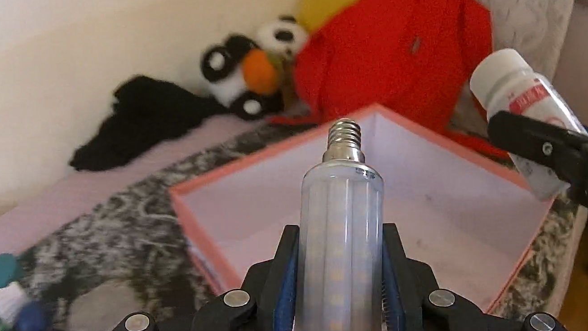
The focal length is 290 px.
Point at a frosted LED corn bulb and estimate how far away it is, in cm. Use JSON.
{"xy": [341, 260], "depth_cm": 9.7}
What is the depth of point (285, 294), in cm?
7.9
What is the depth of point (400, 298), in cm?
7.4
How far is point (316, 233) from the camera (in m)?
0.104
